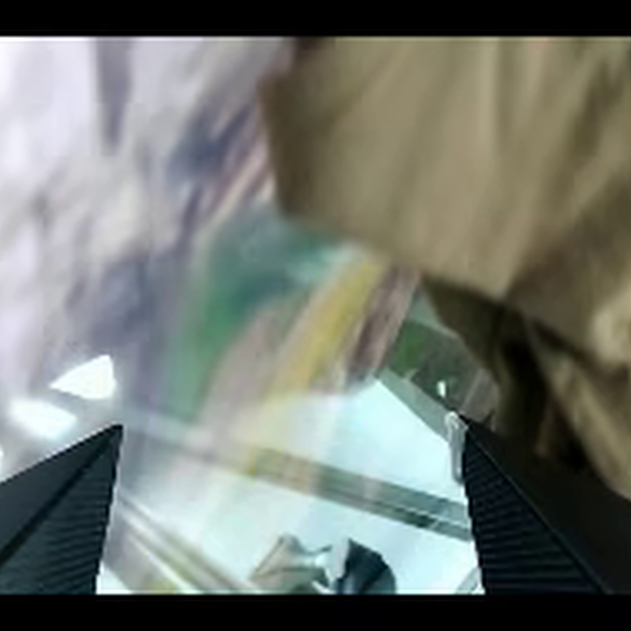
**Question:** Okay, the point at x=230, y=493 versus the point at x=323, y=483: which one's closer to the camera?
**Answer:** point at x=230, y=493

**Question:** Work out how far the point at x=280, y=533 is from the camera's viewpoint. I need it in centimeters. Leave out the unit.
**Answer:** 29.1

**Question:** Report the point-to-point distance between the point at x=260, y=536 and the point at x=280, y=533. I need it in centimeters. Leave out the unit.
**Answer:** 1.2

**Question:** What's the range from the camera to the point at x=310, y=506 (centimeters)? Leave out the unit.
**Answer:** 30.1

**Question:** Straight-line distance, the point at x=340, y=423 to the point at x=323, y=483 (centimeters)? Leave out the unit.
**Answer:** 2.7

